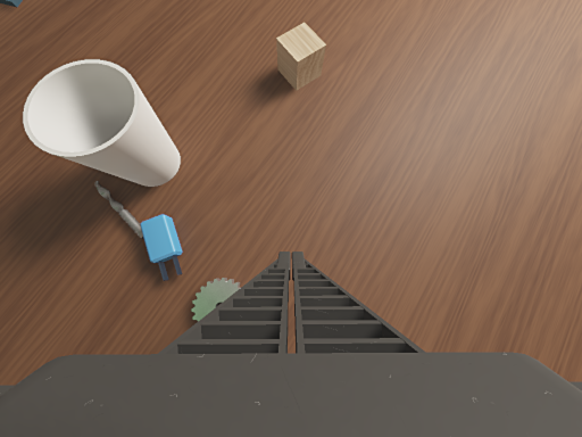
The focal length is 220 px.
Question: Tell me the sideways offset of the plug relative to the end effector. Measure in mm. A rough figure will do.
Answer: 115 left

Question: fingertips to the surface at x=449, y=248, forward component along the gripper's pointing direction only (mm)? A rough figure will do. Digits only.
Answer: 50

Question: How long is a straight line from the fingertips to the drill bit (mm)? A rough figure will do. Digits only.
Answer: 173

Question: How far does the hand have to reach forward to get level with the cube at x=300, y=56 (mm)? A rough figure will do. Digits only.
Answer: 80

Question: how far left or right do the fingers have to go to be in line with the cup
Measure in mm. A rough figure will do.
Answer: 165 left

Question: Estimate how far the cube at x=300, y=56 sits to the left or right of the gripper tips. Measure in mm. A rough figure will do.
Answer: 10 right

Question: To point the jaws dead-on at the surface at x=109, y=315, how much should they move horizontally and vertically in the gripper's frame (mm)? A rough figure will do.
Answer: 162 left; 62 down

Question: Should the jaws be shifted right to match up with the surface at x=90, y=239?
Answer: no

